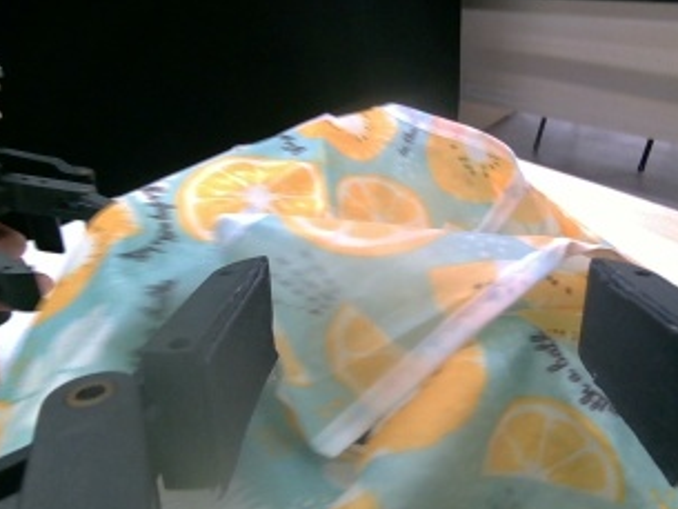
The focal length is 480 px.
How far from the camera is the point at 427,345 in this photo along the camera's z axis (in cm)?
11.8

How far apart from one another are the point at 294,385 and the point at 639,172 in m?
1.930

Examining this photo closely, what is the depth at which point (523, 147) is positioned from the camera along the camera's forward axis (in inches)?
77.70

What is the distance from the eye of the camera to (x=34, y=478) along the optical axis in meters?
0.051

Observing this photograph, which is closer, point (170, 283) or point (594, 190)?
point (170, 283)

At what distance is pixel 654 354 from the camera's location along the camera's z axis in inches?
2.84

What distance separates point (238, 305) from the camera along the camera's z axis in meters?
0.082

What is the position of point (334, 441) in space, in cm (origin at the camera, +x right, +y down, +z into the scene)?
(-0.1, 4.2, 11.0)

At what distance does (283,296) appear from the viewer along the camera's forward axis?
5.25 inches

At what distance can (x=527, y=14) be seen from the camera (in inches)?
57.87

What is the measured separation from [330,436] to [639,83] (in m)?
1.570

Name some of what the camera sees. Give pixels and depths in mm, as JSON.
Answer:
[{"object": "pale handle strap", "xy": [447, 325], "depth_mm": 120}]

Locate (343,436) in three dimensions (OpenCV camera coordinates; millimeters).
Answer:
(1, 42, 110)

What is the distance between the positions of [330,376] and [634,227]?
425 millimetres

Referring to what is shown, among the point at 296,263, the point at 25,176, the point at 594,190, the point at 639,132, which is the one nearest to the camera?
the point at 296,263

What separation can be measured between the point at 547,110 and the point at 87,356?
174.1cm

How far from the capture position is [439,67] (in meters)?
1.425

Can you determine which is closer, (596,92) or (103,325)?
(103,325)
